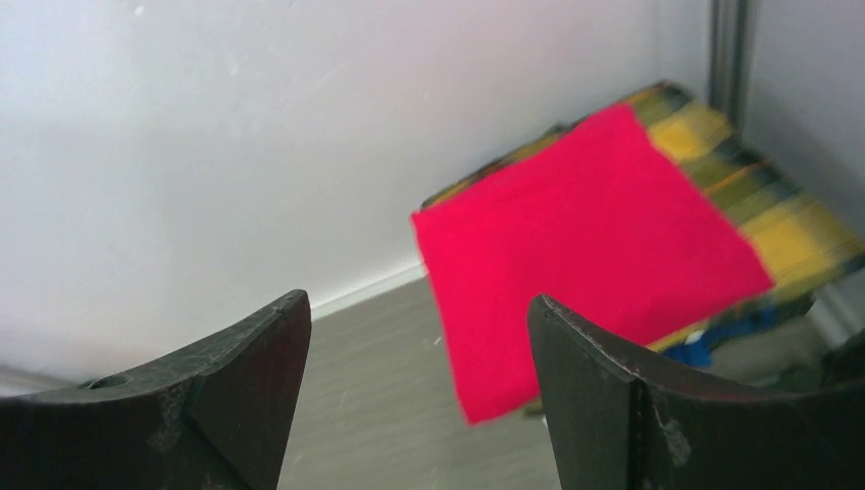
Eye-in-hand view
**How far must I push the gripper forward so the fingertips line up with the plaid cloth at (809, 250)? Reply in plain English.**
The plaid cloth lies ahead of the gripper tips, along the gripper axis, by 126 mm.

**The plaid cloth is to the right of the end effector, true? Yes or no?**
Yes

